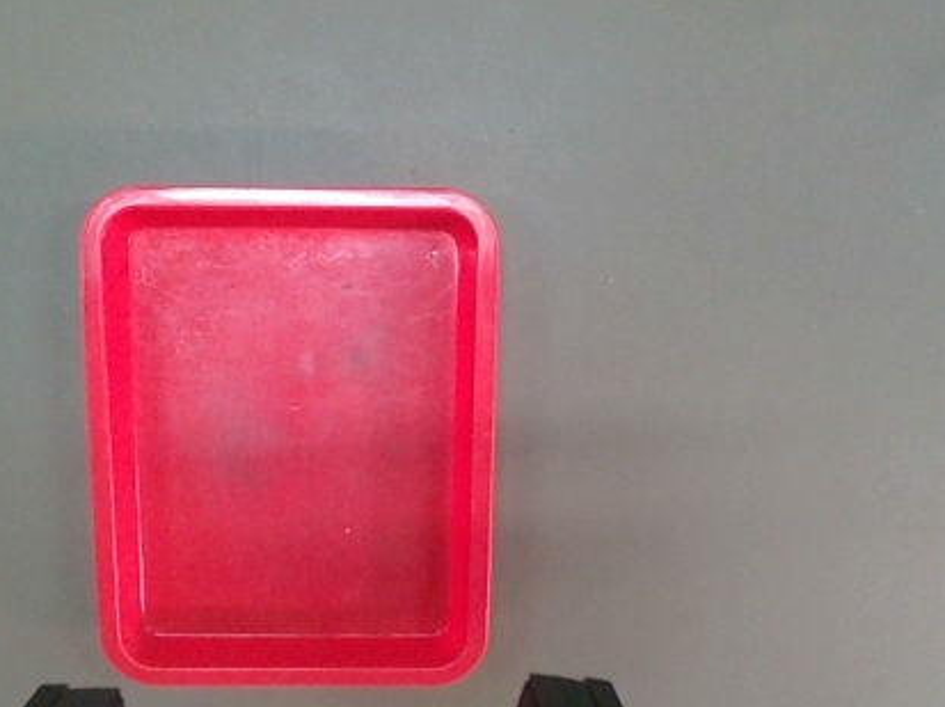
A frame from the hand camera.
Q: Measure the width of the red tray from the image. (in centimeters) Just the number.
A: 26.2
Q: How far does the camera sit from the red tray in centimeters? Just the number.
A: 59.5
